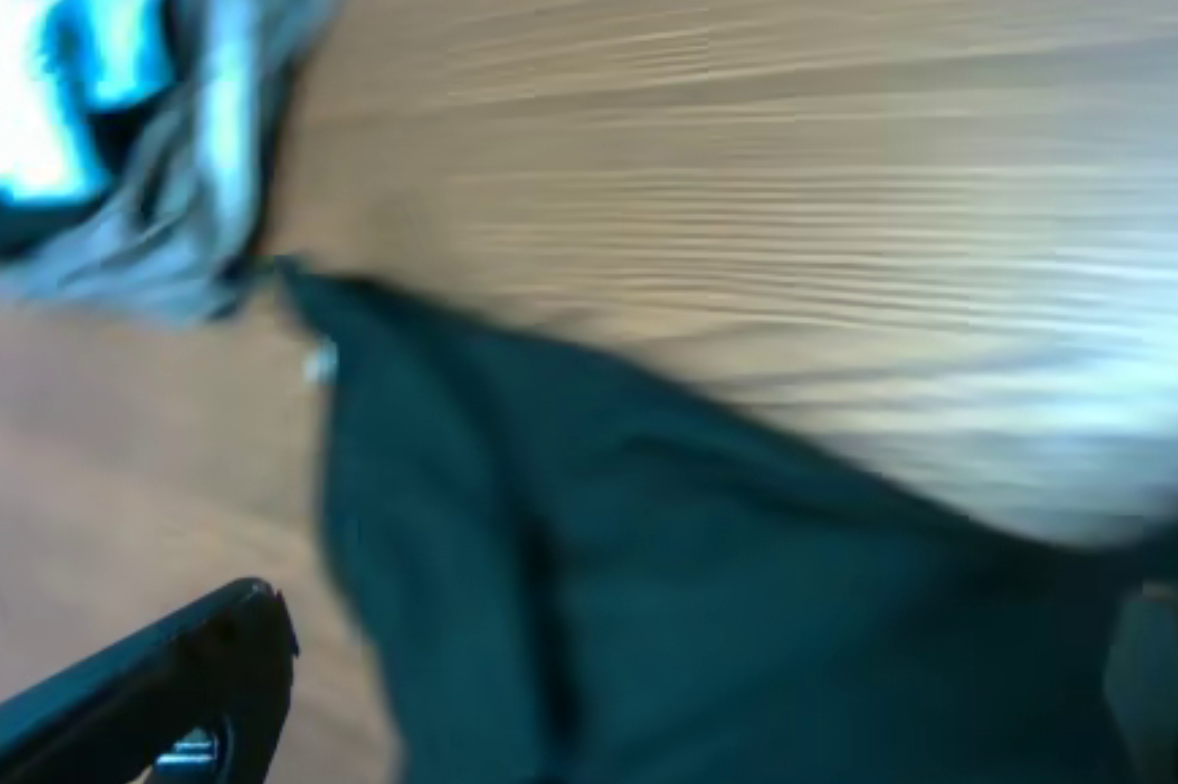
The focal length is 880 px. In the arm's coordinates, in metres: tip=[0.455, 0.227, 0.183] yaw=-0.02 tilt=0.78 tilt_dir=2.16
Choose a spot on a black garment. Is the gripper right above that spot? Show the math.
Black garment: pixel (674, 617)
Where the gripper would land: (1021, 531)
Error right in the picture: about -0.114 m
Error up in the picture: about -0.032 m
Picture right, in the arm's axes = (cos(yaw), sin(yaw)) = (cos(-0.02), sin(-0.02)) = (1.000, -0.020)
Picture up, in the arm's axes = (-sin(yaw), cos(yaw)) = (0.020, 1.000)
Move = error right * picture right + error up * picture up = -0.114 * (1.000, -0.020) + (-0.032) * (0.020, 1.000) = (-0.115, -0.030) m
Goal = tip + move = (0.455, 0.227) + (-0.115, -0.030) = (0.340, 0.197) m
Distance to move = sqrt((-0.115)^2 + (-0.030)^2) = 0.119 m
Lined up (within 0.02 m)? 0.119 >= 0.02, so no
